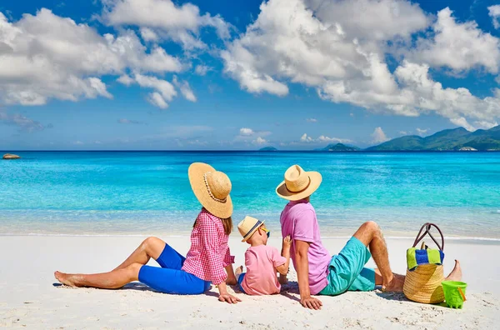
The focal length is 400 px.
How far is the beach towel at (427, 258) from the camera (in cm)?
414.1
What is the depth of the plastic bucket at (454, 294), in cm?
408.6
